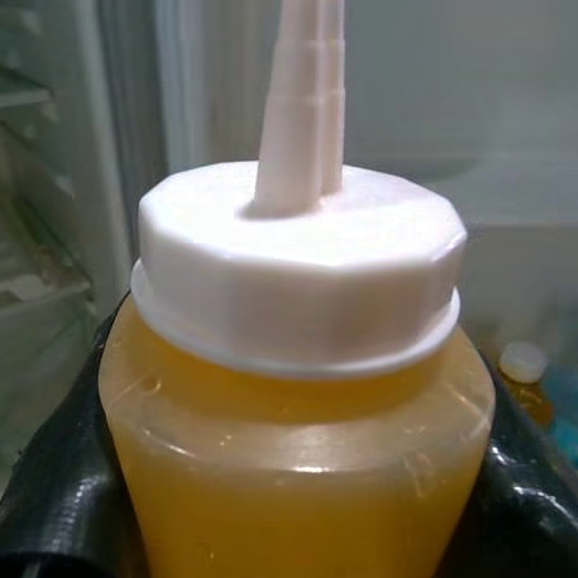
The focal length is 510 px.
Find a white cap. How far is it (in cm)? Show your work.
Position in the image: (525, 363)
Opposite edges: (514, 379), (532, 344)
Span in the image = √((532 - 514)² + (379 - 344)²) = 39 px
Real span ≈ 2.7 cm
Depth = focal length × real span / span in the image = 510 × 2.7 / 39 = 35.3 cm
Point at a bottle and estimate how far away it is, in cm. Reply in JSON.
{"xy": [297, 388], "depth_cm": 5.4}
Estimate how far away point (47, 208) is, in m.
0.490
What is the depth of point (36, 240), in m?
0.505
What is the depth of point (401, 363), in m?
0.057
